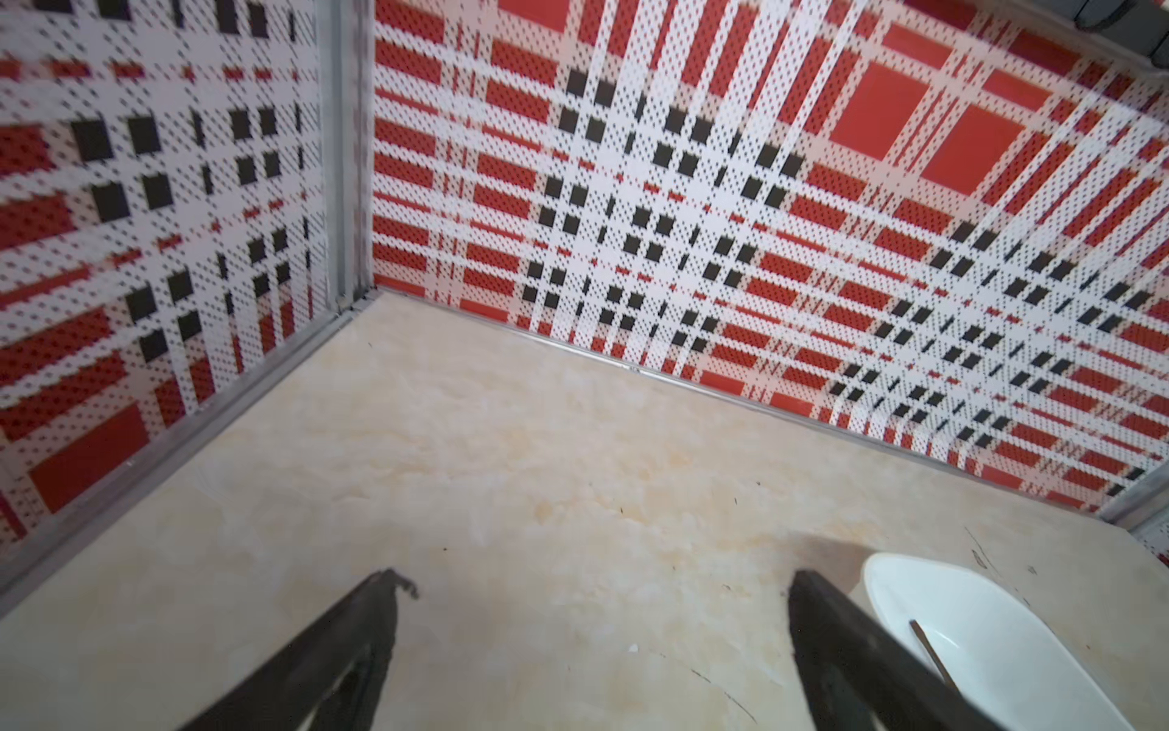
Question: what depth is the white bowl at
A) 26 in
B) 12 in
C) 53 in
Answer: B

